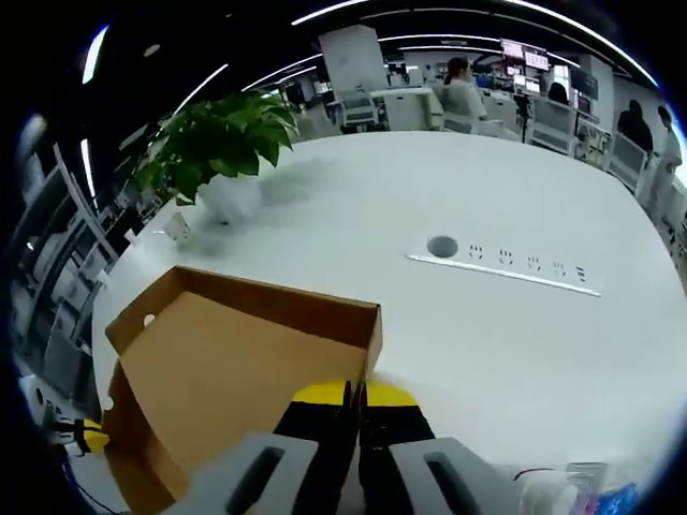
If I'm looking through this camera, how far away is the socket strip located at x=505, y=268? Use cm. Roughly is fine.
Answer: The depth is 24 cm.
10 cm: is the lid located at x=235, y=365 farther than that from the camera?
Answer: Yes.
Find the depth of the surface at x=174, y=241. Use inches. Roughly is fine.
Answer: Looks like 21 in.
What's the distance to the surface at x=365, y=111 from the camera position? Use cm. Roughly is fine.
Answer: Roughly 236 cm.
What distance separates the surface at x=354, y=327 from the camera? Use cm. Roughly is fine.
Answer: Estimated at 15 cm.
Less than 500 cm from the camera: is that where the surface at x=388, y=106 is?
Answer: Yes.
